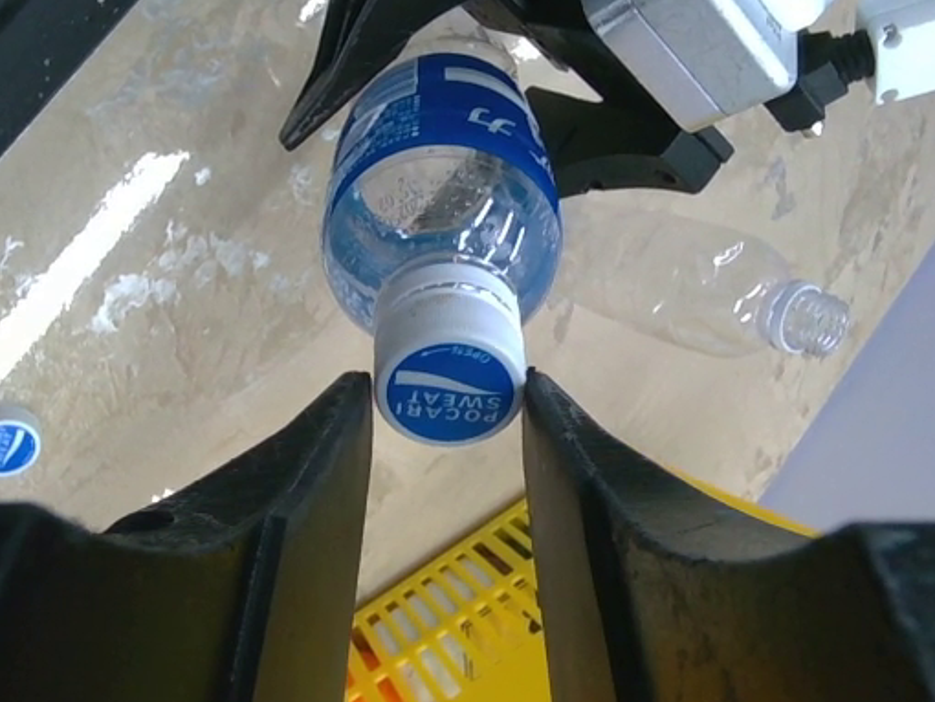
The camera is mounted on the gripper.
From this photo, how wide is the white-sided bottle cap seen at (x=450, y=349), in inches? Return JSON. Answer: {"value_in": 1.1}
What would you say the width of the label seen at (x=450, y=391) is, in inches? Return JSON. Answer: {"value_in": 1.0}
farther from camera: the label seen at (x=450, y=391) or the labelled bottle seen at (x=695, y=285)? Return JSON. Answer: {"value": "labelled bottle"}
